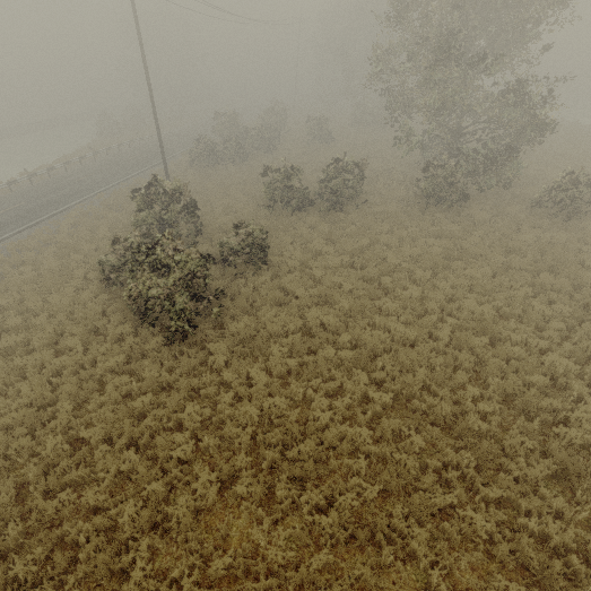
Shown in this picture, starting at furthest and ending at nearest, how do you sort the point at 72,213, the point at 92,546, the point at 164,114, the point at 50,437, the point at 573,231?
the point at 164,114
the point at 72,213
the point at 573,231
the point at 50,437
the point at 92,546

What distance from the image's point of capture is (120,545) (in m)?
6.89

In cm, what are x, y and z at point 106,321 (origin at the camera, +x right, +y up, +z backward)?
(-681, -95, -1268)

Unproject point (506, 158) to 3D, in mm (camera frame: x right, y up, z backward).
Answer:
(10776, 6956, -19384)

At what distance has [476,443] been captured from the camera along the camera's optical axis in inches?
333

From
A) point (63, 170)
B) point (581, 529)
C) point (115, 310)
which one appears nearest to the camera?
point (581, 529)

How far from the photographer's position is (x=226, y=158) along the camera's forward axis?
110 feet

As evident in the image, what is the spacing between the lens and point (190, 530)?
6.89m

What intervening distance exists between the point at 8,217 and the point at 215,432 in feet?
74.6

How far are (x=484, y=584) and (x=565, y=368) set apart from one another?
668 centimetres

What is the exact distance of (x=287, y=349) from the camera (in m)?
11.0

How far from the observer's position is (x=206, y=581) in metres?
6.13

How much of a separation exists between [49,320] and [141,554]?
10.0 metres

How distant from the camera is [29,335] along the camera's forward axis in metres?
12.1

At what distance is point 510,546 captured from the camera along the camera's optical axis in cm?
657

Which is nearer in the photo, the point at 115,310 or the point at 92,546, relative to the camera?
the point at 92,546

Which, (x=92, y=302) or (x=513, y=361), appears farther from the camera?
(x=92, y=302)

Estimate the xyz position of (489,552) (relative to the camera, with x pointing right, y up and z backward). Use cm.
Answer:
(363, -482, -675)

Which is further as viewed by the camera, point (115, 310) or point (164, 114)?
point (164, 114)

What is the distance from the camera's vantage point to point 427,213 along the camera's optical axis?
20181 millimetres

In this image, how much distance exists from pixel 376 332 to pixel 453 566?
6.28 metres

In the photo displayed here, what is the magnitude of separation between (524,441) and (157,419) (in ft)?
29.1
